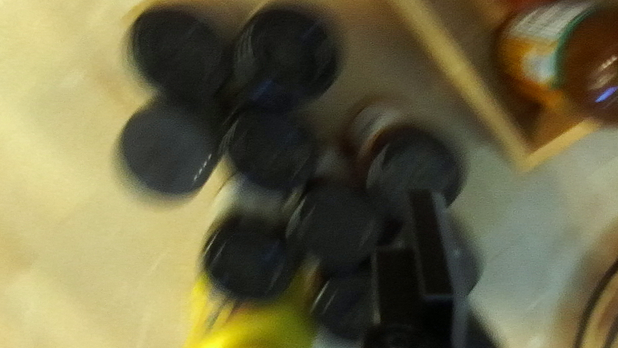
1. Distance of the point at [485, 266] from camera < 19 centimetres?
Nope
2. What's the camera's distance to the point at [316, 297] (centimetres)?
33.7 centimetres
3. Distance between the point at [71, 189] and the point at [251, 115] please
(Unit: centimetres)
16.3 centimetres
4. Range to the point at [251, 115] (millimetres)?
308 millimetres
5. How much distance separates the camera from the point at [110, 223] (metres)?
0.427 metres
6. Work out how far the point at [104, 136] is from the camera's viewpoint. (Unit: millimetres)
413 millimetres
